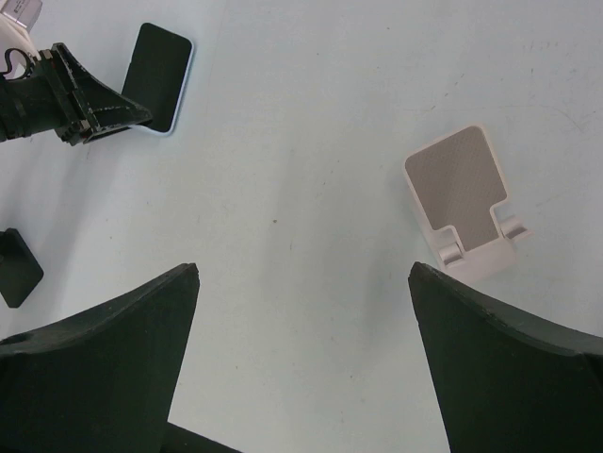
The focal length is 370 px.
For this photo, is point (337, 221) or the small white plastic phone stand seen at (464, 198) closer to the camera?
small white plastic phone stand seen at (464, 198)

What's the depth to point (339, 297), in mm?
385

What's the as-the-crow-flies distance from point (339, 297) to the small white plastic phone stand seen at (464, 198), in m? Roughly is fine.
0.17

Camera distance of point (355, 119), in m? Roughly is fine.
0.42

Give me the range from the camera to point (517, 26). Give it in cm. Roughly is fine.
38

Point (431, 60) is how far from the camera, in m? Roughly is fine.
0.41

